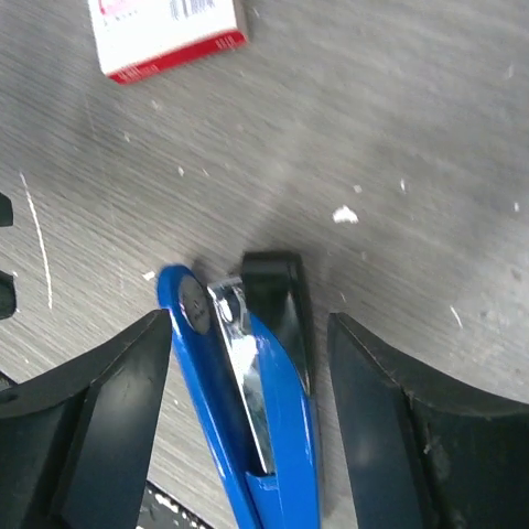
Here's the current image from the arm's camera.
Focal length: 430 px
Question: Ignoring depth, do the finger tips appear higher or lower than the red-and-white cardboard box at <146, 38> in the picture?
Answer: lower

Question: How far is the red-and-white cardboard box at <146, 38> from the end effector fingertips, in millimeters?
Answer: 135

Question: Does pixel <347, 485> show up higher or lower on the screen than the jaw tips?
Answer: lower

